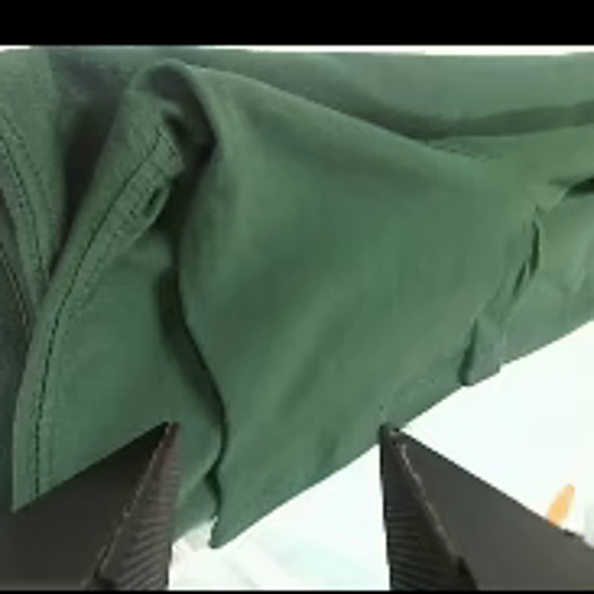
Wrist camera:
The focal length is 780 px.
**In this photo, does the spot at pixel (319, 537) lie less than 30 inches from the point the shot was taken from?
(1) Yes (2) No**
1

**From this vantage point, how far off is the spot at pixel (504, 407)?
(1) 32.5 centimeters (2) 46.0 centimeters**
2

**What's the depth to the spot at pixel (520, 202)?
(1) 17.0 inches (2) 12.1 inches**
2

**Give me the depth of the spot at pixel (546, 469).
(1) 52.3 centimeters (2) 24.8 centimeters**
1

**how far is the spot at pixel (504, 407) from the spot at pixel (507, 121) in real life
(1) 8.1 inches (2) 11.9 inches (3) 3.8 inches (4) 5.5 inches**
1

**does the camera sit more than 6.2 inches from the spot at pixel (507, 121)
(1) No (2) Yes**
2

